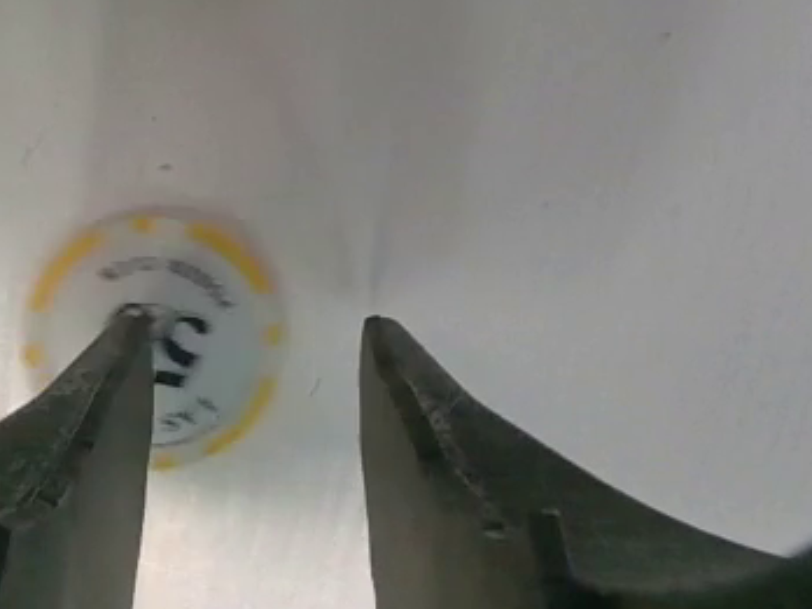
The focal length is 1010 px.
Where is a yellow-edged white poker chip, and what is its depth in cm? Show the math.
Pixel: (166, 260)
Opposite edges: (56, 251), (270, 397)
Apparent size = sqrt((270 - 56)^2 + (397 - 251)^2) = 259 px
Real size: about 4.1 cm
Depth = focal length * real size / apparent size = 1010 * 4.1 / 259 = 16.0 cm
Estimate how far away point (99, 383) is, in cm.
11.1
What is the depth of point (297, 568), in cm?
16.7
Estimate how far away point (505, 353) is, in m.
0.161
